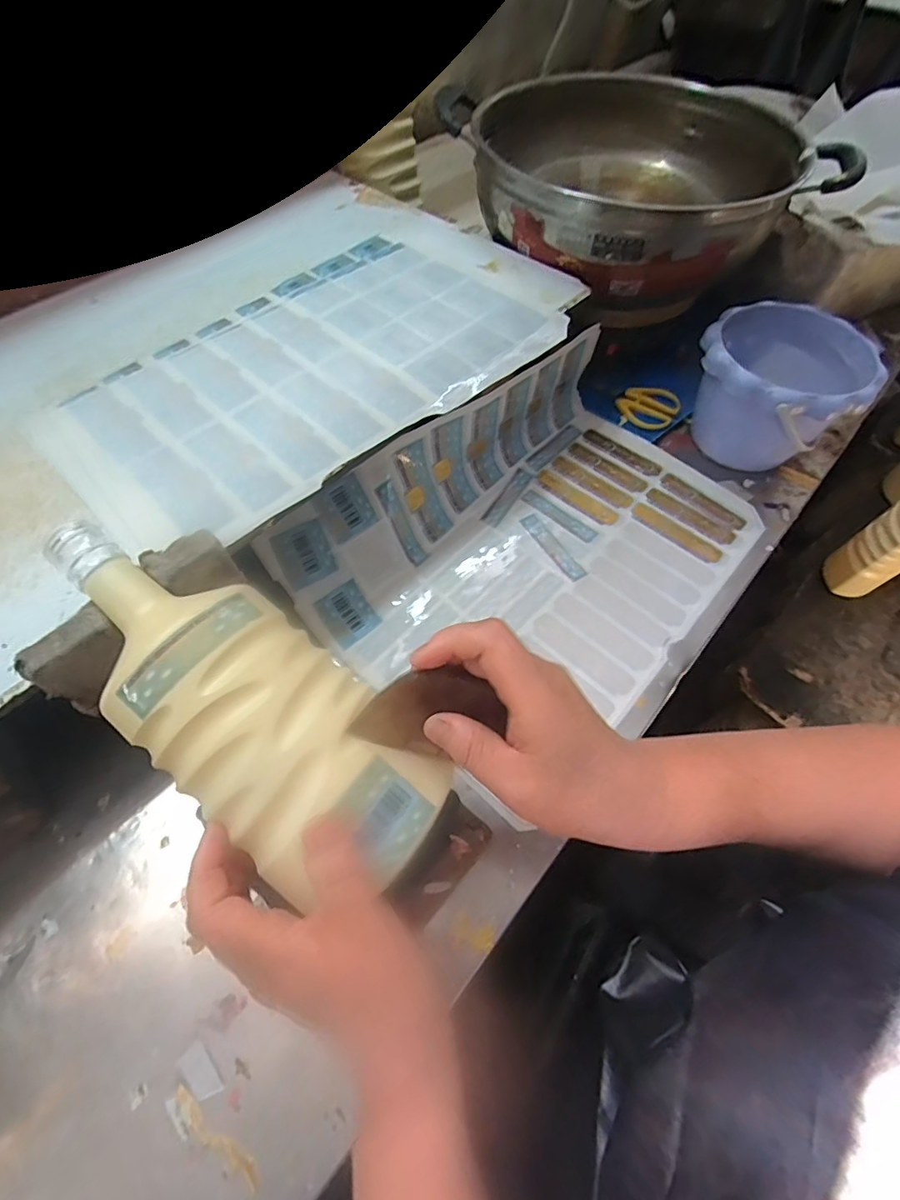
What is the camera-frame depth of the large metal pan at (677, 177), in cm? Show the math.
Opposite edges: (478, 205), (866, 161)
Physical size parallel to the image plane ≈ 40.8 cm
Apparent size = √((866 − 478)² + (205 − 161)²) = 390 px
Focal length ≈ 510 px
Distance from the camera = focal length × physical size ÷ apparent size = 510 × 40.8 ÷ 390 = 53.4 cm
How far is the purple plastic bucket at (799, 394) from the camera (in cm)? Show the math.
Opposite edges: (700, 380), (888, 380)
Physical size parallel to the image plane ≈ 19.1 cm
Apparent size = 888 − 700 = 188 px
Distance from the camera = focal length × physical size ÷ apparent size = 510 × 19.1 ÷ 188 = 51.8 cm
